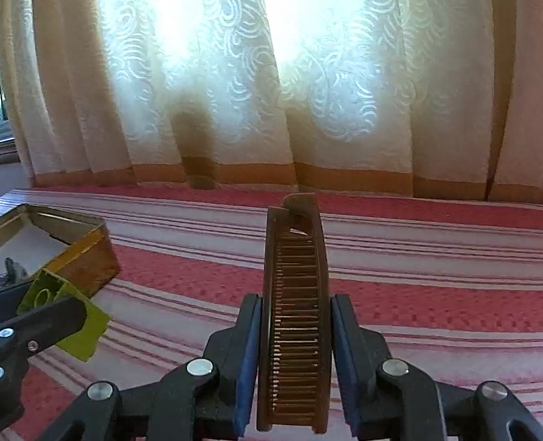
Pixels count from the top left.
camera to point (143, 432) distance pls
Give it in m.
~0.066 m
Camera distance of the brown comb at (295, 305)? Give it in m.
~0.116 m
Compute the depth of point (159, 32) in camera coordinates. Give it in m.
~0.393 m
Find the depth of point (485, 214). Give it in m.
~0.341 m
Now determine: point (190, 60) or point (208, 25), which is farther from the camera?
point (190, 60)
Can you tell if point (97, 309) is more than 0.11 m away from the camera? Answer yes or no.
yes
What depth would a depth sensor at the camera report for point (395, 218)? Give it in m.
~0.352 m
